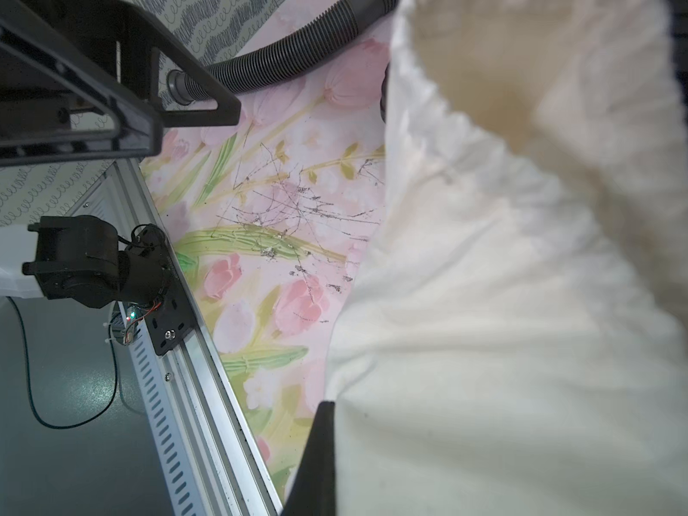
> Need depth of pixel 229,317 from the camera.
38.2 cm
> Find the depth of pixel 327,266.
35.0 cm
> what depth is pixel 240,394 at
34.9 cm
> please estimate depth for pixel 81,255
30.6 cm
> Depth-wise, pixel 296,195 or pixel 26,141: which comes first?
pixel 26,141
> So how far away from us is pixel 303,35 in this picture?
40.4 cm
> Determine the distance from pixel 296,195 to pixel 26,141.
29.9 cm
